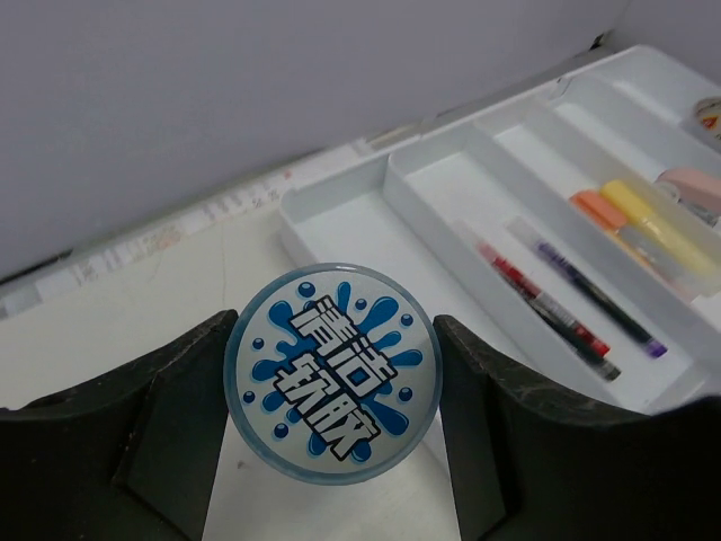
What distance separates the spot at pixel (696, 337) from the camera? In inches, please.
It's roughly 11.8in from the lens.
Hey, which is nearer the camera, the spot at pixel (531, 82) or the spot at pixel (493, 231)?
The spot at pixel (493, 231) is closer to the camera.
how far apart the spot at pixel (653, 72) and the spot at pixel (276, 506)
In inches, please.
Best guess: 21.9in.
Next, the distance between the spot at pixel (370, 336) and the spot at pixel (696, 337). In inches, please.
11.3in
the spot at pixel (370, 336) or the spot at pixel (276, 506) nearer to camera
The spot at pixel (370, 336) is closer to the camera.
What's the depth of the spot at pixel (653, 72) in this frame? In inches, please.
That's 18.6in.
What distance is the spot at pixel (254, 431) from the camera at? In inches, please.
4.8in from the camera.
